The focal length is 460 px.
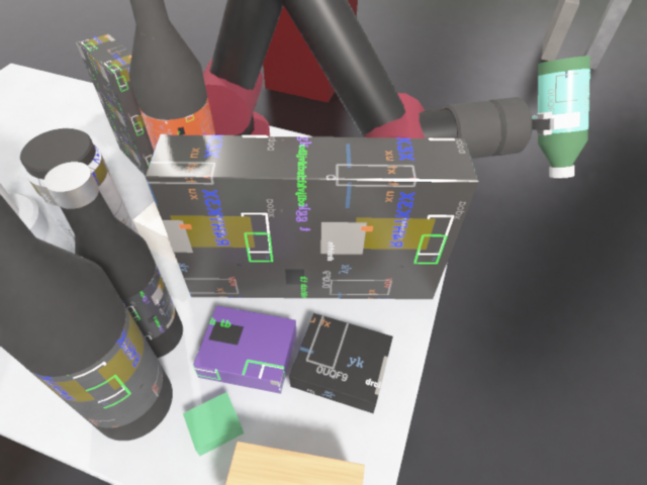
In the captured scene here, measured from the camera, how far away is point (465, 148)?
1.356 ft

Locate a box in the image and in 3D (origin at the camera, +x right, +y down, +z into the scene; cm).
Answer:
(246, 349), at (-7.7, 10.7, 45.7)

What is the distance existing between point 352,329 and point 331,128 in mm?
1421

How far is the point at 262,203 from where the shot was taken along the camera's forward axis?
40.7 centimetres

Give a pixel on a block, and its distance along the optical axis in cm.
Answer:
(212,423), 41.8 cm

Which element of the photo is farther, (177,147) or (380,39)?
(380,39)

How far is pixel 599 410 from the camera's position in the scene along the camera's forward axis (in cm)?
111.2

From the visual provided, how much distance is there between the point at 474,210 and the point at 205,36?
5.146ft

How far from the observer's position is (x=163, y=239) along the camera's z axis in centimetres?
52.9

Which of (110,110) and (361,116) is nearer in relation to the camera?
(361,116)

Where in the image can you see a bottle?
(116, 255)

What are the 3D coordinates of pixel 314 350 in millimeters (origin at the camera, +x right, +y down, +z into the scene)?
(-9, 108, 460)

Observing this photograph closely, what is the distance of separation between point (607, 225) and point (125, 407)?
5.165 ft

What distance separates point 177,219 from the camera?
16.66 inches

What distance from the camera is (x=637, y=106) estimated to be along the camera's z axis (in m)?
1.928

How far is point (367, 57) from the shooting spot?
0.506 m

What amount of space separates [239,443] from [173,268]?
25.8 cm

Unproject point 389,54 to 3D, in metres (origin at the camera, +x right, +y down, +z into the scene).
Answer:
(0.313, -0.892, 2.160)

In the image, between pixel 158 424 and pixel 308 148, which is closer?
pixel 308 148

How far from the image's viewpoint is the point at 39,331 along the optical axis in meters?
0.278
